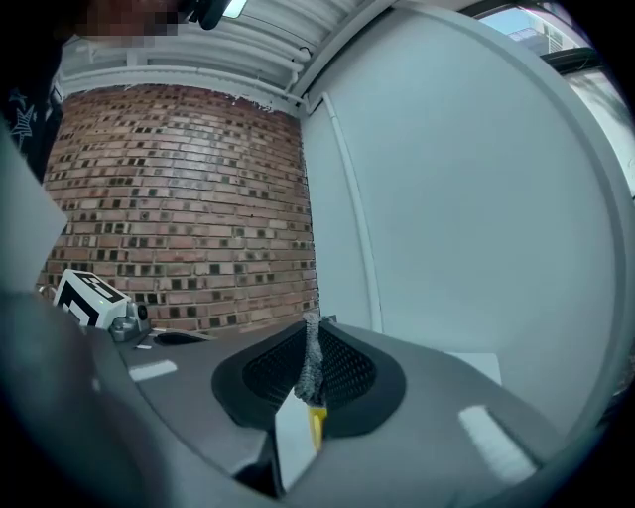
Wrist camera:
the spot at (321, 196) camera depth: 35 inches.
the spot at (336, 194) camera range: 31 inches.
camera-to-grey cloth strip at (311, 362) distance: 4 inches.
